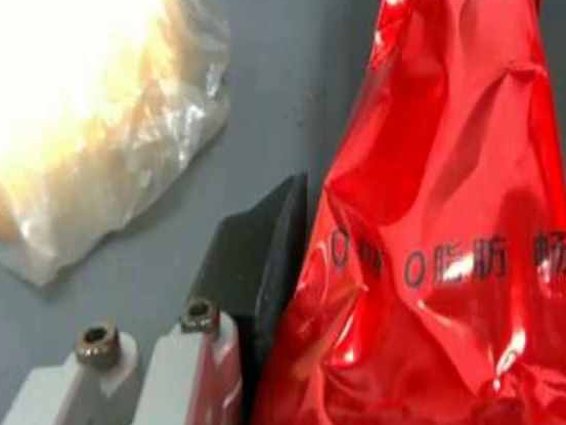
Of the crushed red drink can at (445, 235) and the point at (162, 55), which is a longer way from the camera? -> The more distant is the point at (162, 55).
What's the distance to the point at (203, 113) from the camera position? Measure in meters. No need to be exact. -> Around 0.16 m.
How far from the camera would you say the point at (97, 161) is? Measure in meters. No need to be exact. -> It's 0.14 m away.
depth from camera for the point at (170, 9)
Measure in meters. No need to be exact. -> About 0.15 m from the camera.
So which is further, the point at (61, 10) or the point at (328, 107)? -> The point at (328, 107) is further.
How much distance separates the camera from the point at (23, 308)? Measure in meters. No need to be exact. -> The point at (23, 308) sits about 0.14 m away.
